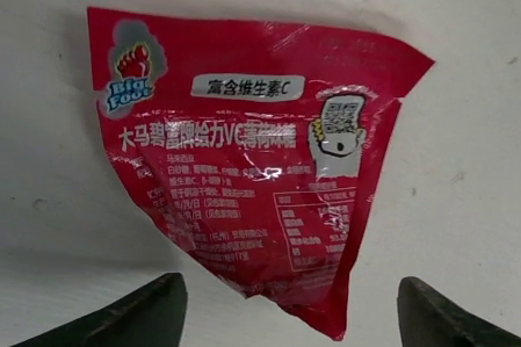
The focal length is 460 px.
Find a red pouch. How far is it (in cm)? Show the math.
Pixel: (246, 130)
Edges: (97, 101), (374, 192)
Size in the image = sqrt((374 - 97)^2 + (192 - 101)^2) = 292 px
Real size: about 8.5 cm
Depth = focal length * real size / size in the image = 460 * 8.5 / 292 = 13.4 cm
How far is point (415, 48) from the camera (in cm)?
13.8
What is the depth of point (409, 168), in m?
0.166
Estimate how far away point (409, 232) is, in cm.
18.7
